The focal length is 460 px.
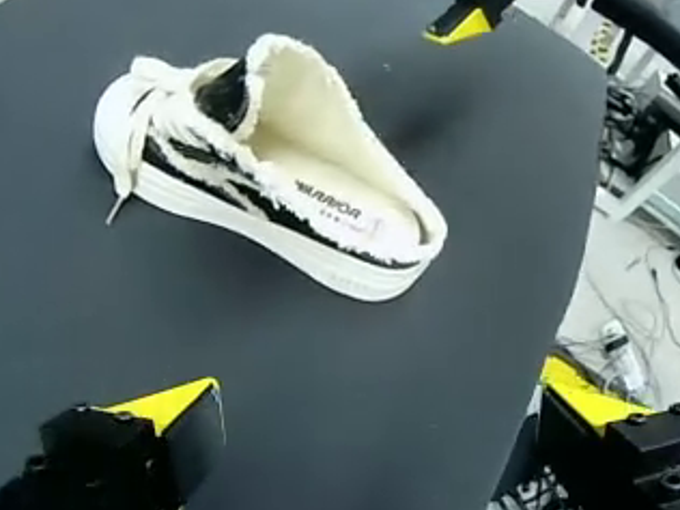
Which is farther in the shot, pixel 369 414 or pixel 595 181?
pixel 595 181

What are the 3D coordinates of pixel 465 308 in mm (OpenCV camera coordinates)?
(89, 39, 313)

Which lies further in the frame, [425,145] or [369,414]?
[425,145]

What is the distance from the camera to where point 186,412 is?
92 mm

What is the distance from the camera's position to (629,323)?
129.2cm

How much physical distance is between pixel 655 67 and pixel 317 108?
2.235m

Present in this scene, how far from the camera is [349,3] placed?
18.66 inches

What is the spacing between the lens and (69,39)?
36.2 centimetres

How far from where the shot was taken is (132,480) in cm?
6.9

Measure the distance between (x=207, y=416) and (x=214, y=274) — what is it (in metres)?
0.194

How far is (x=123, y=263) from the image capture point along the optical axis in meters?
0.276

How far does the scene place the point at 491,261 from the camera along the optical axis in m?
0.337

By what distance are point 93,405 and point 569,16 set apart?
96.24 inches

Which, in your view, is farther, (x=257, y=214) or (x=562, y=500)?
(x=562, y=500)

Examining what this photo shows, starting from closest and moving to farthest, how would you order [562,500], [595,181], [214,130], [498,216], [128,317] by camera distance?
[214,130], [128,317], [498,216], [595,181], [562,500]

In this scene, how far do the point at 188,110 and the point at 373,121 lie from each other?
18.6 cm

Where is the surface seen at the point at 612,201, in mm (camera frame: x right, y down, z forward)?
(1001, -190, 1459)

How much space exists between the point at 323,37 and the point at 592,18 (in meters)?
1.032

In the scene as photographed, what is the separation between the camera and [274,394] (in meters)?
0.259

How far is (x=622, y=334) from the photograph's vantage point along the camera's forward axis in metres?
1.200

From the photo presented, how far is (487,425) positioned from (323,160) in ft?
0.690

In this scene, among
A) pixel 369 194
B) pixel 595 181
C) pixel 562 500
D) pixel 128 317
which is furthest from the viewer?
pixel 562 500

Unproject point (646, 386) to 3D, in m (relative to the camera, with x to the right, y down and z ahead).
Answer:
(0.977, 0.447, 1.188)
